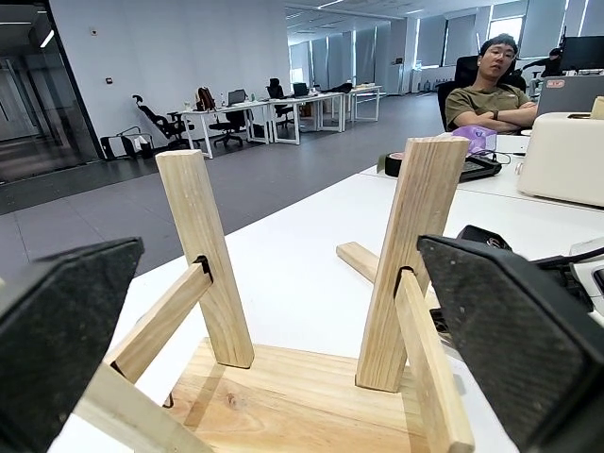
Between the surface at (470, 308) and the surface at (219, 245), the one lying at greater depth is the surface at (219, 245).
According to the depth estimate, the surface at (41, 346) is 5 centimetres from the camera.
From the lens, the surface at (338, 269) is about 44 centimetres away.
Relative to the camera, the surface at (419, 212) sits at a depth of 16 centimetres.
